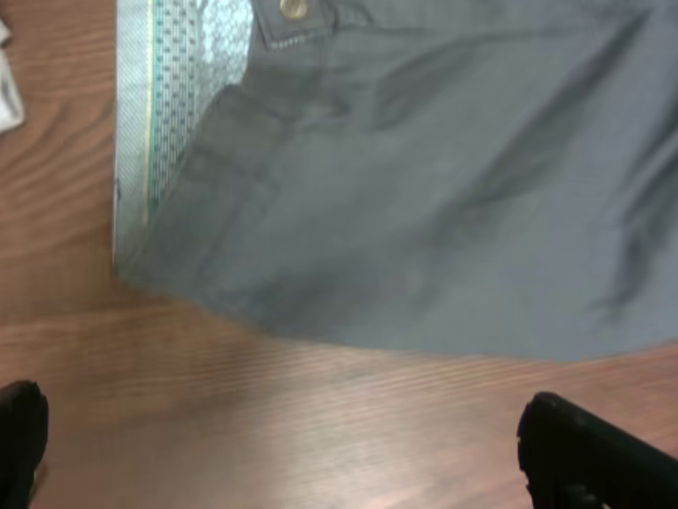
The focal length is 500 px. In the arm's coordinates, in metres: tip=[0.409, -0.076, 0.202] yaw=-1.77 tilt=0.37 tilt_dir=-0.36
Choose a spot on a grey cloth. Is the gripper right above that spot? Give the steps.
Grey cloth: at (478, 178)
Spot straight below the gripper: (263, 260)
Error right in the picture: about 0.129 m
Error up in the picture: about 0.048 m
Picture right, in the arm's axes = (cos(yaw), sin(yaw)) = (cos(-1.77), sin(-1.77)) = (-0.198, -0.980)
Picture up, in the arm's axes = (-sin(yaw), cos(yaw)) = (0.980, -0.198)
Move = error right * picture right + error up * picture up = 0.129 * (-0.198, -0.980) + 0.048 * (0.980, -0.198) = (0.021, -0.136) m
New position = tip + move = (0.409, -0.076) + (0.021, -0.136) = (0.430, -0.212) m
Distance to move = sqrt(0.021^2 + (-0.136)^2) = 0.138 m
Lined up (within 0.02 m)? 0.138 >= 0.02, so no
